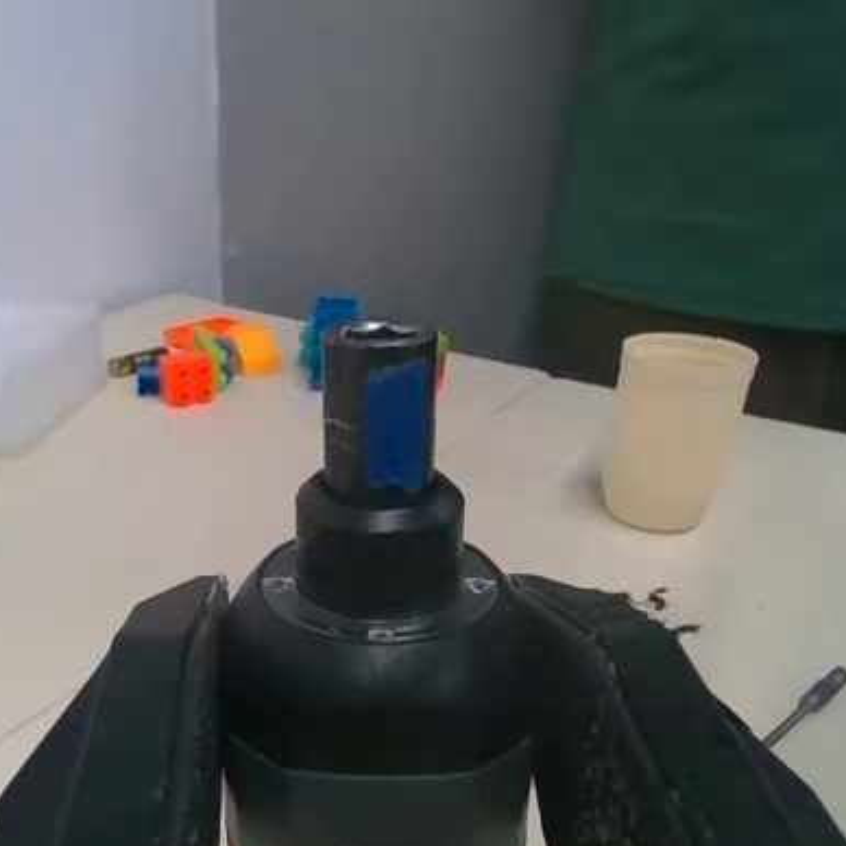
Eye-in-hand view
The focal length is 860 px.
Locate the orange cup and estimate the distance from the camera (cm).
I can't find the orange cup in this picture.
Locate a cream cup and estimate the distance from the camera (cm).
x=672, y=426, 40.4 centimetres
